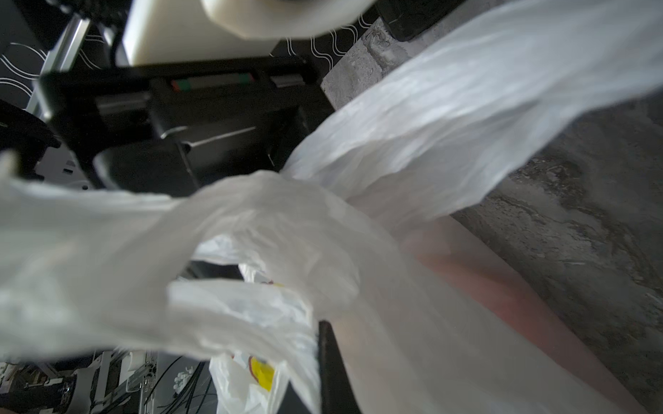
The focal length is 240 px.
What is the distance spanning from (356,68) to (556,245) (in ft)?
1.44

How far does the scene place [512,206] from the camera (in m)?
0.28

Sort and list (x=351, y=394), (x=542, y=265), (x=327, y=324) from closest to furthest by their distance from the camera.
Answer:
1. (x=351, y=394)
2. (x=327, y=324)
3. (x=542, y=265)

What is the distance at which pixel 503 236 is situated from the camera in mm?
281

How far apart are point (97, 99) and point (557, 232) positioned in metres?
0.36

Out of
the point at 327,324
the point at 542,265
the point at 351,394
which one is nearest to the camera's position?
the point at 351,394

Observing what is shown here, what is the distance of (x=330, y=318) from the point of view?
10.3 cm

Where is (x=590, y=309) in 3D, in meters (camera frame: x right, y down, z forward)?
(0.231, 0.085, 0.230)

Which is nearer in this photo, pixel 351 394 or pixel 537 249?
pixel 351 394

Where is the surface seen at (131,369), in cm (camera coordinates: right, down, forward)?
(-56.9, 43.2, 66.6)

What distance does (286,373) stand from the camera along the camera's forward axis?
2.83 inches

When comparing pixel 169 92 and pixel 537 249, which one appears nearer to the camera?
pixel 169 92

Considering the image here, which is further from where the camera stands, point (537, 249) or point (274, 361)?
point (537, 249)

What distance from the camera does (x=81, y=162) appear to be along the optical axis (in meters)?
0.07

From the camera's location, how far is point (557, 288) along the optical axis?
245 millimetres

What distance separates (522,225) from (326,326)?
0.28 meters

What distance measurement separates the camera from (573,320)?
0.23 metres

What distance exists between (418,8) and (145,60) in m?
0.45

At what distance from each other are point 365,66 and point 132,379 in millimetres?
959

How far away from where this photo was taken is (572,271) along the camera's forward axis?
243 millimetres

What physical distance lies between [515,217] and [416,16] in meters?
0.33

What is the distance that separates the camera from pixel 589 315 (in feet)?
0.75

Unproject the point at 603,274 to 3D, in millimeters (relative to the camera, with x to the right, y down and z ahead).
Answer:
(245, 57, 232)
